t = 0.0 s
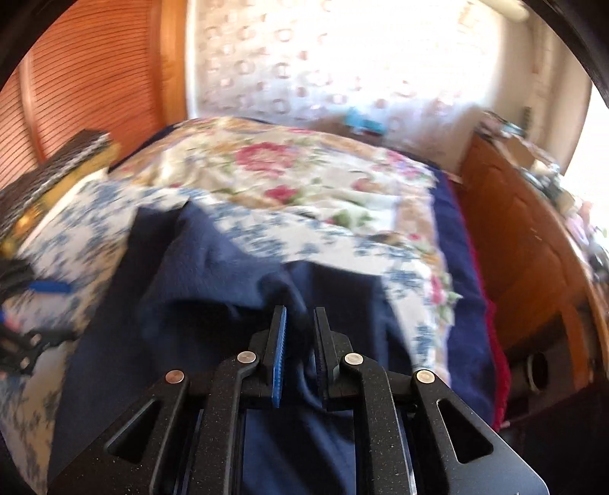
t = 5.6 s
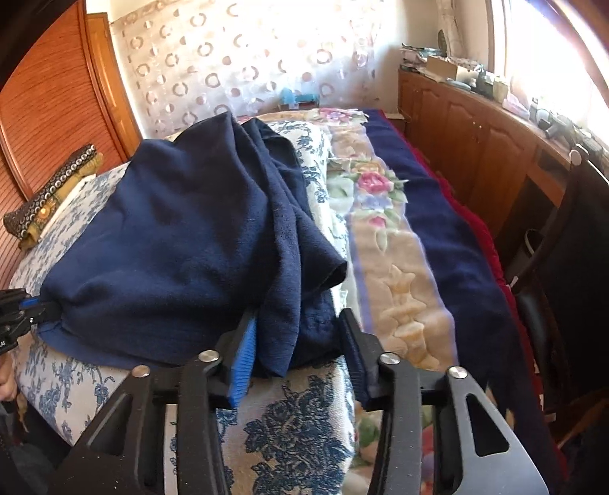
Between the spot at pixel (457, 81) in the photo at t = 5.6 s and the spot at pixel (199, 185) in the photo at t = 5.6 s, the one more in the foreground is the spot at pixel (199, 185) in the photo at t = 5.6 s.
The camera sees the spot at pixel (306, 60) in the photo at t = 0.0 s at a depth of 1313 millimetres.
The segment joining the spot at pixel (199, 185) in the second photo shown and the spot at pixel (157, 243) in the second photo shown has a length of 62 millimetres.
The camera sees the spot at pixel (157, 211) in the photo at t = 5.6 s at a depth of 178 millimetres.
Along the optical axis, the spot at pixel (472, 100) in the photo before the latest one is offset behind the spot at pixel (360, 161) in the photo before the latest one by 148 millimetres.
